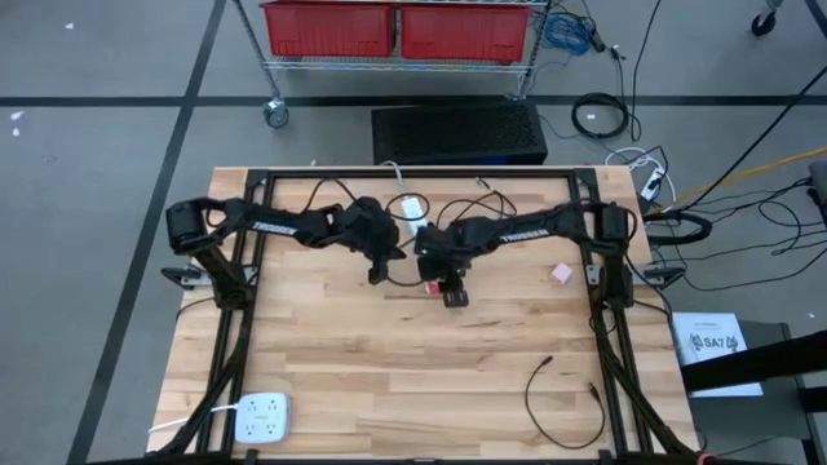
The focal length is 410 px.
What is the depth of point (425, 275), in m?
0.92
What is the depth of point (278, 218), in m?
0.78
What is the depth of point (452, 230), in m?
0.86
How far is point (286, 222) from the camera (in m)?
0.79
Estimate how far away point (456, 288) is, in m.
0.94
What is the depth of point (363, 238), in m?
0.93
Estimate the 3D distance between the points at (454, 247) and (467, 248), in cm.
3.9
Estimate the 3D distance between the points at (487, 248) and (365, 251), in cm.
29.2
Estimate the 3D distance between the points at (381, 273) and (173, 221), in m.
0.42
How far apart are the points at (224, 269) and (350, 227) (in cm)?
27.1
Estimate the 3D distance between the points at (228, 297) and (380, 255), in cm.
35.1
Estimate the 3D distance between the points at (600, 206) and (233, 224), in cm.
64.1
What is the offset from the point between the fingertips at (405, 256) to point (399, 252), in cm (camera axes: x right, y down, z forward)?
-1.2, -1.0, -1.5
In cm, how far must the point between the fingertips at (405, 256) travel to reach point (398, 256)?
3.2
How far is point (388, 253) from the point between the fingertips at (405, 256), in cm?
7.7
